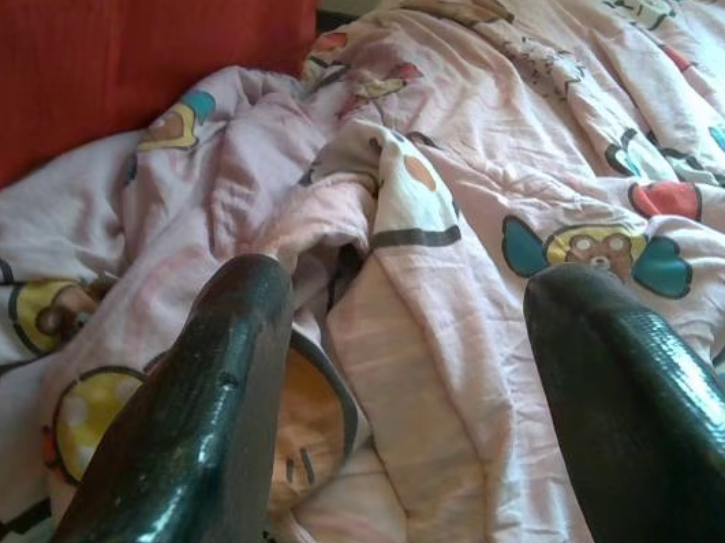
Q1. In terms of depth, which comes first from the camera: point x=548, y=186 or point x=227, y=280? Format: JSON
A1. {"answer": "point x=227, y=280"}

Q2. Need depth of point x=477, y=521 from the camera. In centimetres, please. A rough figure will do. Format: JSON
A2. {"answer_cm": 30}

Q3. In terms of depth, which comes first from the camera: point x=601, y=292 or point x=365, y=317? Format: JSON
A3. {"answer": "point x=601, y=292"}

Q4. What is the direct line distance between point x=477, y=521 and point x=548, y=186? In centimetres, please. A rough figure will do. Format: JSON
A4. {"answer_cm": 26}

